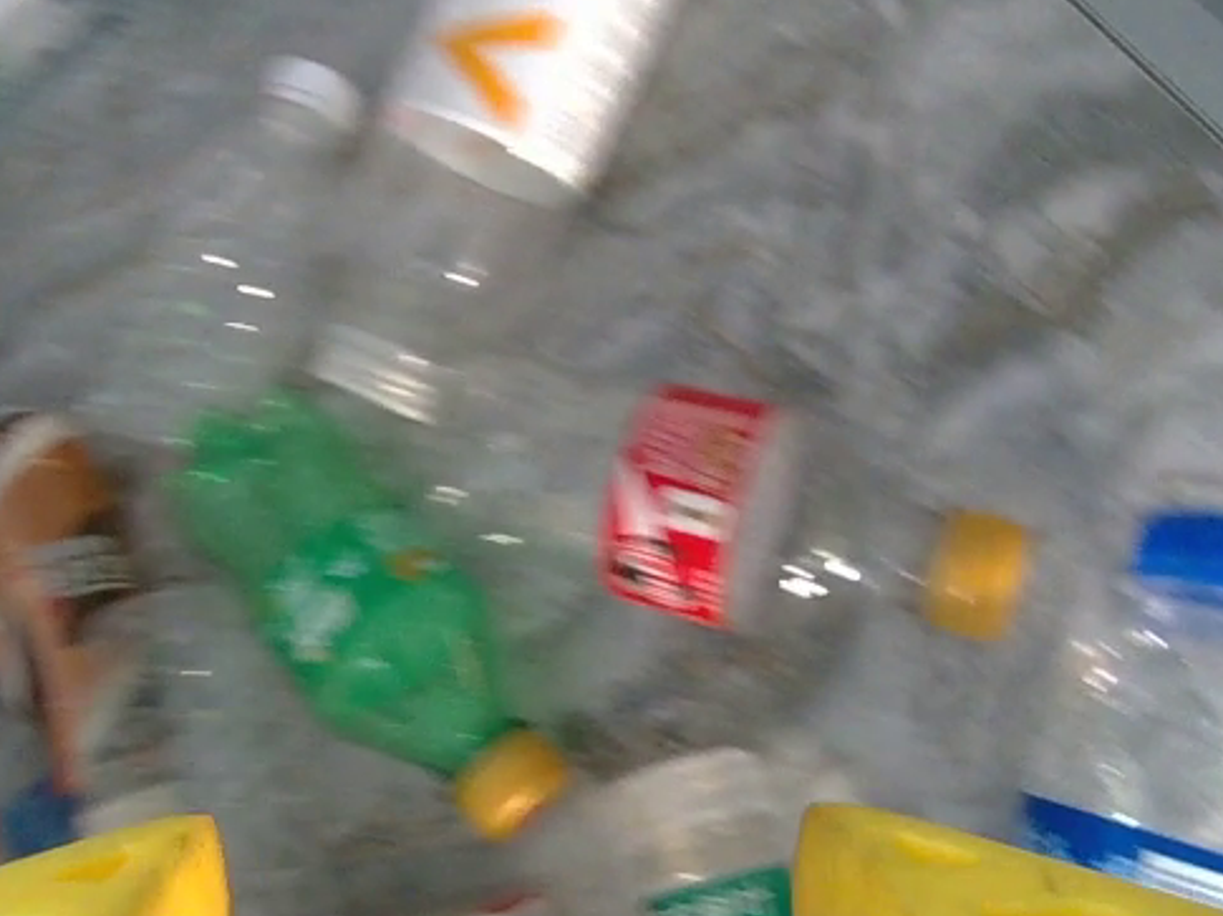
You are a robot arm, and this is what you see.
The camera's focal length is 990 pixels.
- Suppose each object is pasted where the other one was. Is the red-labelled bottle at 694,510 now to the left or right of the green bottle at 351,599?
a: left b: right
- a
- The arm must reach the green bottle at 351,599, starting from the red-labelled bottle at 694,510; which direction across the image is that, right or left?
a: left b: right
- a
